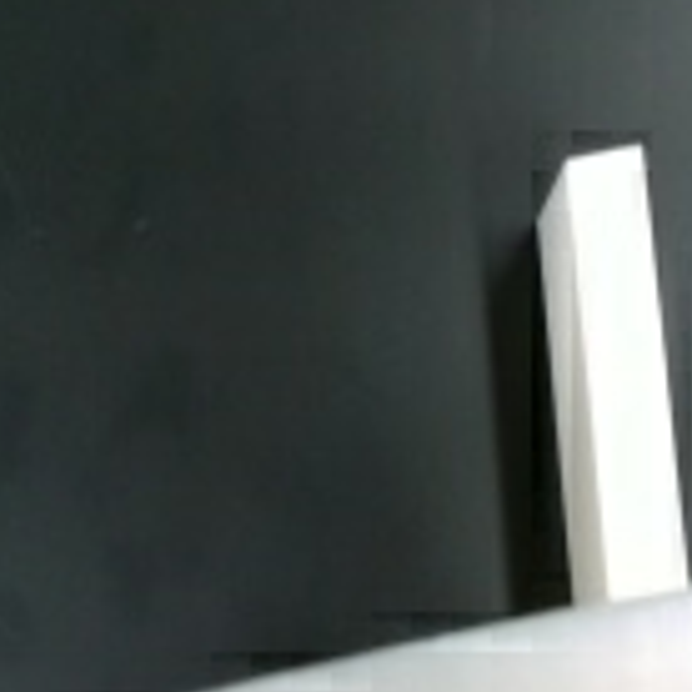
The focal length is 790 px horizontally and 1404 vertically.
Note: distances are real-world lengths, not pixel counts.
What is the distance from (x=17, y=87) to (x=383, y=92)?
4.20 inches

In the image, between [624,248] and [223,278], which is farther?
[223,278]

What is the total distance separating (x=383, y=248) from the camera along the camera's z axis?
23.3 cm

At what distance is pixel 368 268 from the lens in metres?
0.232

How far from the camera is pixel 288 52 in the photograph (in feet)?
0.787

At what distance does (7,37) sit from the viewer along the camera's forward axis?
0.239 metres

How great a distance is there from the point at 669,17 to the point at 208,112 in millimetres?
141

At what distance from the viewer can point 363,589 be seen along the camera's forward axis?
220mm

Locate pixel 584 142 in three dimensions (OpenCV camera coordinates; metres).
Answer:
(0.072, -0.034, 0.237)

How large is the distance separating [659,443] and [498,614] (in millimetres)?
52

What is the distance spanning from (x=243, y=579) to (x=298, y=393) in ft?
0.109

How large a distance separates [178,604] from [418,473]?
0.230 ft

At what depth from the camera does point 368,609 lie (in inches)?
8.64

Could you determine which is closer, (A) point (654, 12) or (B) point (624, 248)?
(B) point (624, 248)

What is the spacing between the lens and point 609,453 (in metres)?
0.196

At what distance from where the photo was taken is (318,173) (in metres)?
0.235

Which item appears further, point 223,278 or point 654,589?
point 223,278

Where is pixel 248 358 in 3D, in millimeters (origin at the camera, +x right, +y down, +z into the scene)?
(-28, 2, 228)

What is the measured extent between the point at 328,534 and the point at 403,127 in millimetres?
72

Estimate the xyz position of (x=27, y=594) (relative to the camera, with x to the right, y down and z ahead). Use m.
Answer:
(-0.087, 0.038, 0.220)

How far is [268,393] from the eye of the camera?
0.227 m
